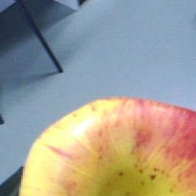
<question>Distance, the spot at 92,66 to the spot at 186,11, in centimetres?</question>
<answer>about 60.4 centimetres</answer>
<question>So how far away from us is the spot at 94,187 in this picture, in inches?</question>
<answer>about 3.7 inches</answer>
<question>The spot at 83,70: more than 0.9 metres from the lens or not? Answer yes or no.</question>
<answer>yes</answer>
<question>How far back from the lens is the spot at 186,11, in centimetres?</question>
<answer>about 188.7 centimetres</answer>
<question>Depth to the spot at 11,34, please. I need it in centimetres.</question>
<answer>about 187.2 centimetres</answer>
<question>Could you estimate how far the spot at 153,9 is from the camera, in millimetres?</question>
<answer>about 1916 millimetres</answer>
